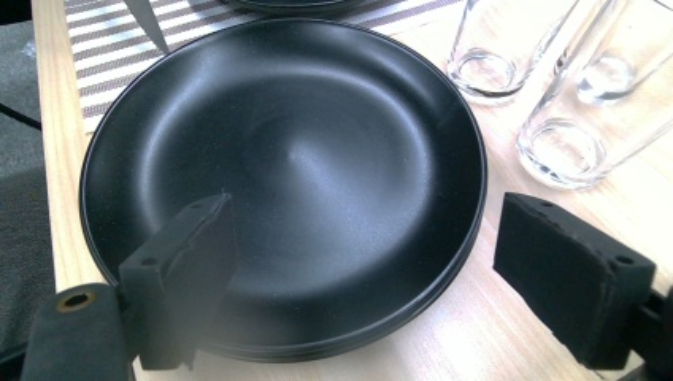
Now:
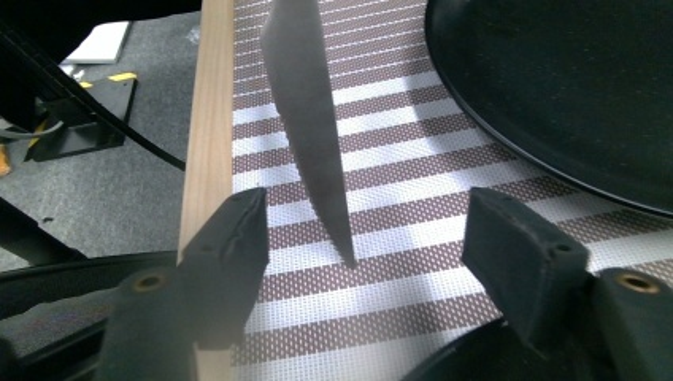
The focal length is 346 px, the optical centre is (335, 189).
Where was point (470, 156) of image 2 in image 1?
[219, 17]
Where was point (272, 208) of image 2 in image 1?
[102, 55]
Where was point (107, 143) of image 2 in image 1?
out of view
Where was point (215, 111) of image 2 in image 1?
[52, 17]
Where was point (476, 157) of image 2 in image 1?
[222, 17]
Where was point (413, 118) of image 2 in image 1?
[187, 5]
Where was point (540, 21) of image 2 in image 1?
out of view
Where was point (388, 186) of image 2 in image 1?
[172, 35]
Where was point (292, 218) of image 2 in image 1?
[115, 57]
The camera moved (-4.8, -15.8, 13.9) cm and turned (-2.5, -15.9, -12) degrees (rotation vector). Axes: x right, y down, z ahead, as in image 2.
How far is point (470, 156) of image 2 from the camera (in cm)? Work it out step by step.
Same point in image 1: (219, 17)
Lens distortion: small
Corrected for the turn = (219, 17) rotated by (2.5, 15.9, 12) degrees = (356, -6)
Shift in y = -6 - 156 = -162 px
Pixels from centre = -6 - 189 = -195 px
Depth = (focal length × move down - pixels from centre × move ahead) / shift = (346 × (-15.8) - (-195) × 13.9) / (-162) = (-5466.8 - (-2710.5)) / (-162) = -2756.3 / (-162) = 17.0 cm
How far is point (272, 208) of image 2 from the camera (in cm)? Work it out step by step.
Same point in image 1: (102, 55)
Lens distortion: small
Corrected for the turn = (102, 55) rotated by (2.5, 15.9, 12) degrees = (248, 23)
Shift in y = 23 - 208 = -185 px
Pixels from centre = 23 - 189 = -166 px
Depth = (focal length × move down - pixels from centre × move ahead) / shift = (346 × (-15.8) - (-166) × 13.9) / (-185) = (-5466.8 - (-2307.4)) / (-185) = -3159.4 / (-185) = 17.1 cm
